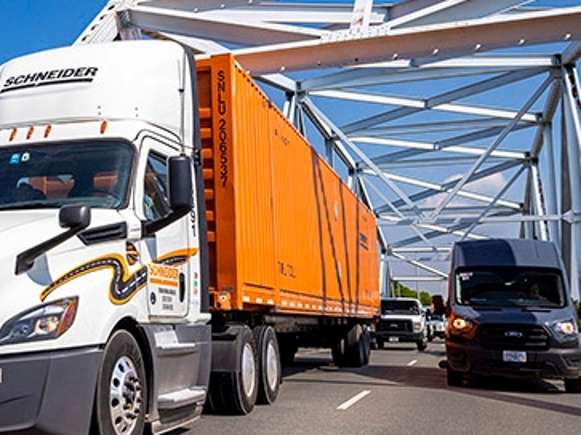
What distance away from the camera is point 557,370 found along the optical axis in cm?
1332

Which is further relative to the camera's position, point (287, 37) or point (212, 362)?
point (287, 37)

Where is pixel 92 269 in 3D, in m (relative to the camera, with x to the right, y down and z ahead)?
(-1.48, 0.39, 6.03)

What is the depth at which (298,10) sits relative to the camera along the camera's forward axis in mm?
18232

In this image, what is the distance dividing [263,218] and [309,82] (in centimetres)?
2757

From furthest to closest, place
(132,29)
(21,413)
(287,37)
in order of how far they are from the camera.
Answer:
(132,29) → (287,37) → (21,413)

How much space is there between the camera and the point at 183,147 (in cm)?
853

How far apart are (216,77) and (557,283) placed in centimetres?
823

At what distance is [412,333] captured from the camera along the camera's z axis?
3546 cm

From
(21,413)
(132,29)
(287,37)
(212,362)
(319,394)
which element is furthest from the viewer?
(132,29)

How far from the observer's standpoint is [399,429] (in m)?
8.66

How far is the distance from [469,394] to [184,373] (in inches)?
258

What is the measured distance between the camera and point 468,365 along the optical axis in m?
13.9

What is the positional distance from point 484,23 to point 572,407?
615 centimetres

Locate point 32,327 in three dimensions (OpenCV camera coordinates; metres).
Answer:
(-1.76, 0.75, 5.49)

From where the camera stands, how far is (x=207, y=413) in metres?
9.68

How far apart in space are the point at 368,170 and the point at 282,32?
117ft

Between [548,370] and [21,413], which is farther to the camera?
[548,370]

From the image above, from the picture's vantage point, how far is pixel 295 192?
1304cm

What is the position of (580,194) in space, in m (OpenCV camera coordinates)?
(13.87, -1.09, 41.57)

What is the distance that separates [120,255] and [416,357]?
2109cm

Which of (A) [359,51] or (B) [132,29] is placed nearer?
(A) [359,51]

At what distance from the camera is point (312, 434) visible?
8151mm
